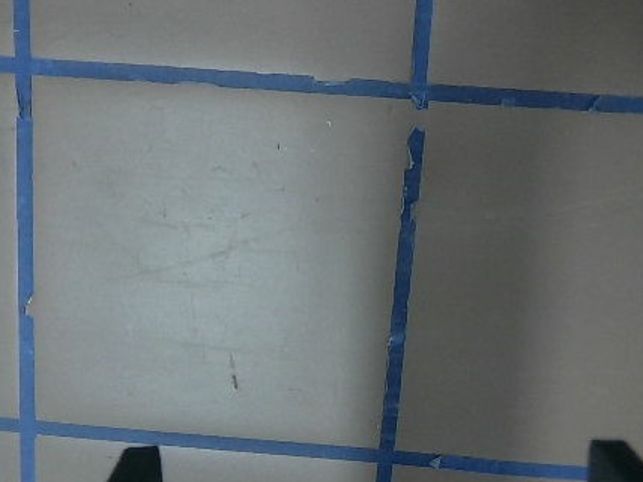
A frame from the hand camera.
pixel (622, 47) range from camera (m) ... 0.389
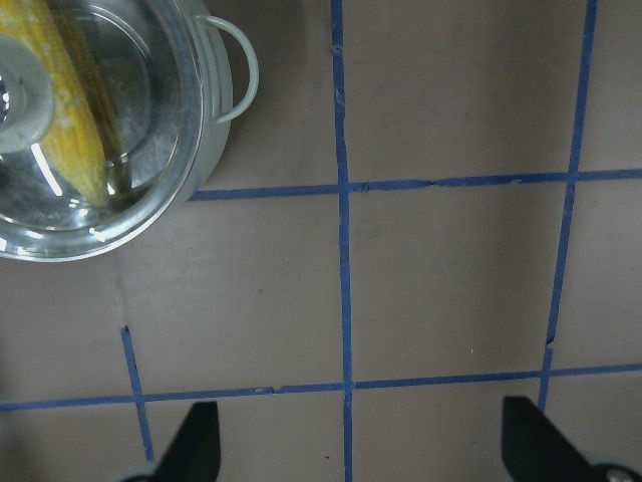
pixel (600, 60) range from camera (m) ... 0.437
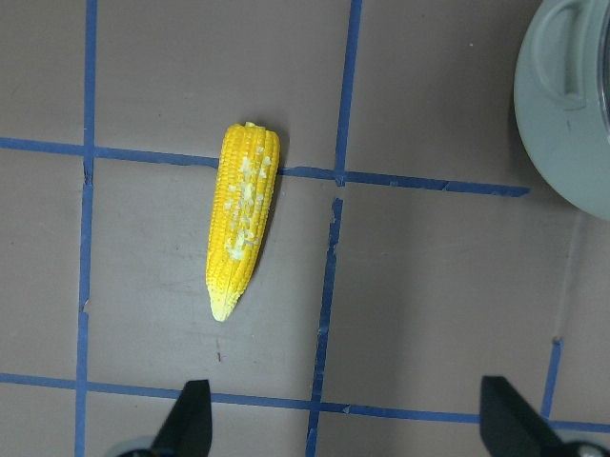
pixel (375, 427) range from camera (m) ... 0.453
